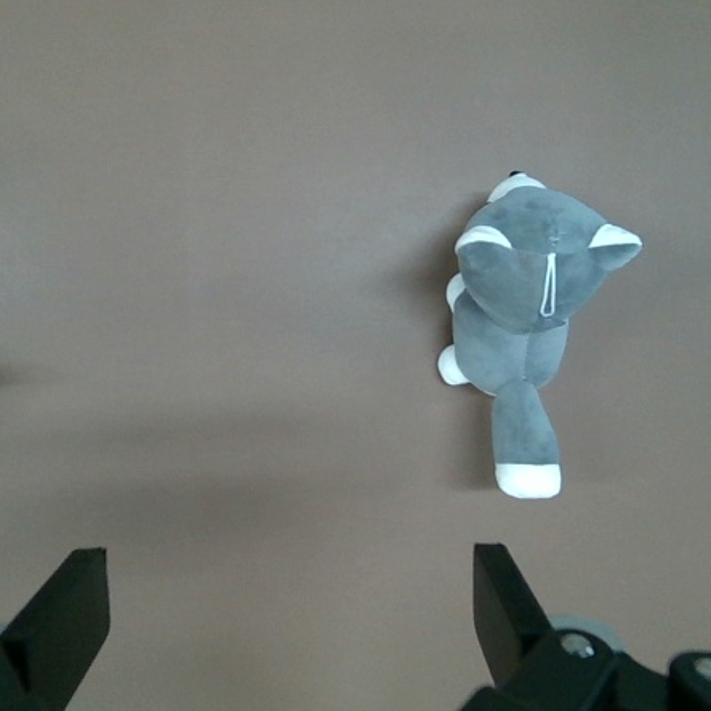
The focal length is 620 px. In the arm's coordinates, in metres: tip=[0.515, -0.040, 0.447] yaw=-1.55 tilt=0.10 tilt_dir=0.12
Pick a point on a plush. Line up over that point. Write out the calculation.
Plush: pixel (537, 253)
Going straight down, the gripper lands at: (322, 380)
Error right in the image ≈ 0.165 m
Error up in the image ≈ 0.107 m
Image right, in the arm's axes = (cos(yaw), sin(yaw)) = (cos(-1.55), sin(-1.55)) = (0.021, -1.000)
Image up, in the arm's axes = (-sin(yaw), cos(yaw)) = (1.000, 0.021)
Move = error right × image right + error up × image up = 0.165 × (0.021, -1.000) + 0.107 × (1.000, 0.021) = (0.110, -0.163) m
New position = tip + move = (0.515, -0.040) + (0.110, -0.163) = (0.625, -0.203) m
Distance to move = √(0.110² + (-0.163)²) = 0.197 m
Lined up to begin with (within 0.02 m)? 0.197 ≥ 0.02, so no
